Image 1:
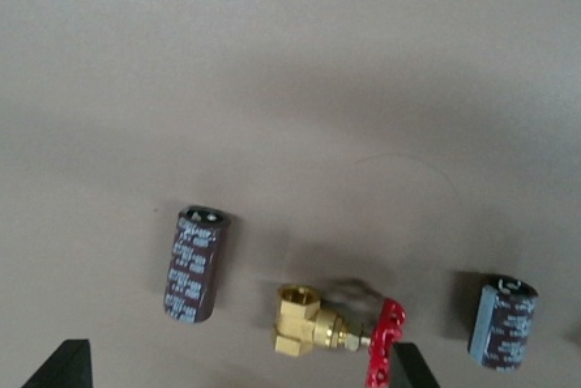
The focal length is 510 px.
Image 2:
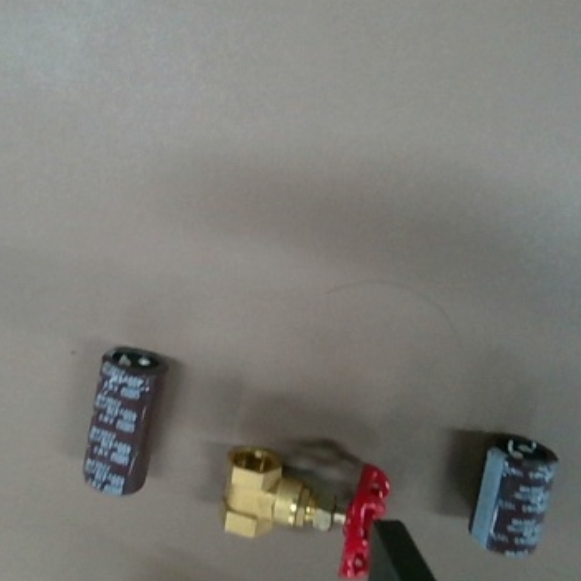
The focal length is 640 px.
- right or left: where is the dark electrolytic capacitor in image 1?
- left
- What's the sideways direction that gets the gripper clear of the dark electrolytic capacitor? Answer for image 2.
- right
